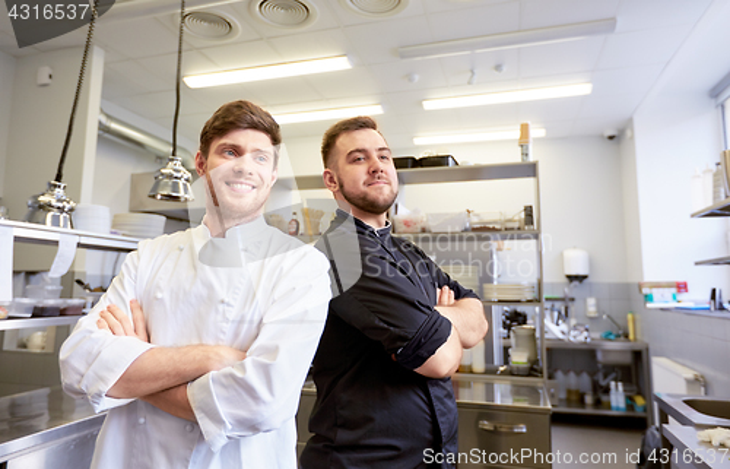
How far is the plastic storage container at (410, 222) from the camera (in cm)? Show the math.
Edges: (392, 223), (425, 223)
Real size ~ 19.6 cm
Size in pixels = 425 - 392 = 33 px
Focal length ~ 450 px
Depth = focal length * real size / size in pixels = 450 * 19.6 / 33 = 267.3 cm
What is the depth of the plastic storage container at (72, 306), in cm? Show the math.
Edges: (60, 306), (84, 306)
Real size ~ 9.8 cm
Size in pixels = 84 - 60 = 24 px
Depth = focal length * real size / size in pixels = 450 * 9.8 / 24 = 183.8 cm
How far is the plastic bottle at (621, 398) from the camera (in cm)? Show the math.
Edges: (620, 381), (621, 411)
Real size ~ 27.4 cm
Size in pixels = sqrt((621 - 620)**2 + (411 - 381)**2) = 30 px
Depth = focal length * real size / size in pixels = 450 * 27.4 / 30 = 411.0 cm
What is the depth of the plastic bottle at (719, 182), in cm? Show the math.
Edges: (719, 162), (719, 201)
Real size ~ 17.5 cm
Size in pixels = 201 - 162 = 39 px
Depth = focal length * real size / size in pixels = 450 * 17.5 / 39 = 201.9 cm
